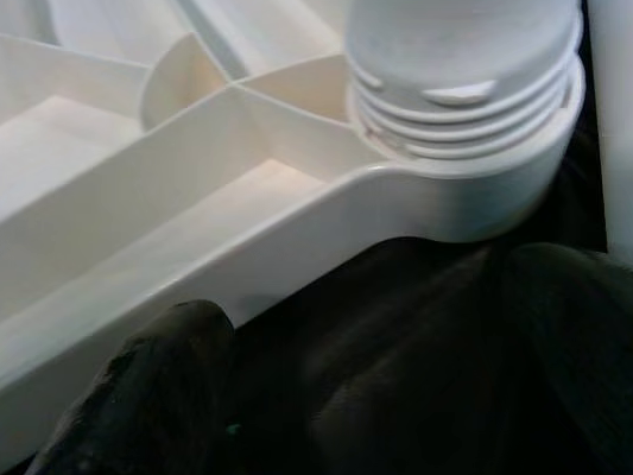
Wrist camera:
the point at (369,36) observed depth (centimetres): 9.2
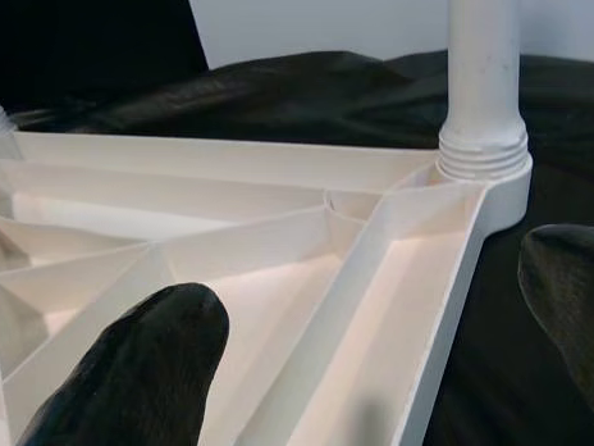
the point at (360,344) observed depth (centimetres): 23.3
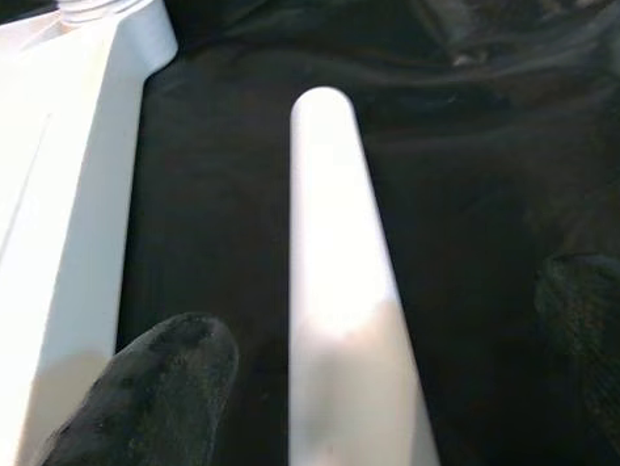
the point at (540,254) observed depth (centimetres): 17.1
